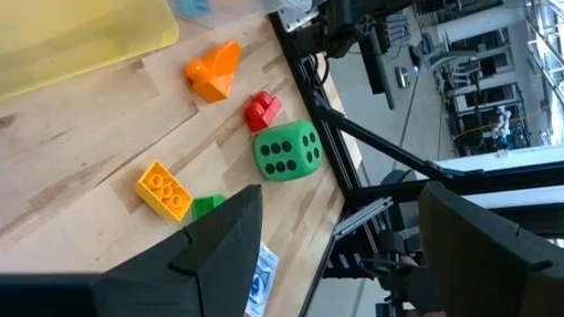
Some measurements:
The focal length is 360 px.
If a robot asked for the item further left, in the camera's view, chose wrongly, which did it take, the green die at (288, 144) or the yellow block at (160, 190)? -> the green die
A pointer held at the yellow block at (160, 190) should indicate the green die at (288, 144). Which way in the image does it aim horizontally, right or left? -> right
